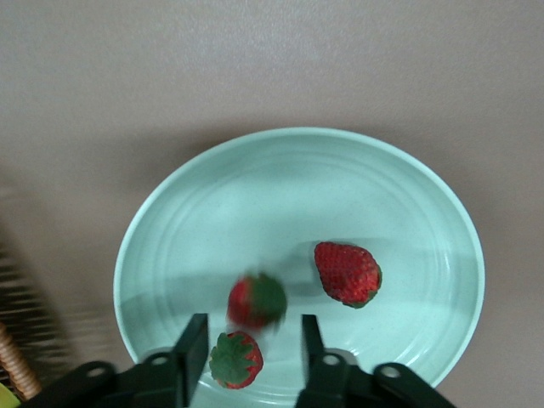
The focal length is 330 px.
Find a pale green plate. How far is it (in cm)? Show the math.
Location: (280, 196)
Endpoints: (114, 293), (479, 239)
Apparent span = √((479 - 114)² + (293 - 239)²) = 369 px
Physical span ≈ 18.8 cm
Distance from the camera = focal length · physical span / apparent span = 330 · 18.8 / 369 = 16.8 cm
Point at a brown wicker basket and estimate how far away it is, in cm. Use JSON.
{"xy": [14, 374], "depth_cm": 17.5}
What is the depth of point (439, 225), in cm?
17.2
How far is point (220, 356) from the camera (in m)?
0.190
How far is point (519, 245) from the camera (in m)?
0.194
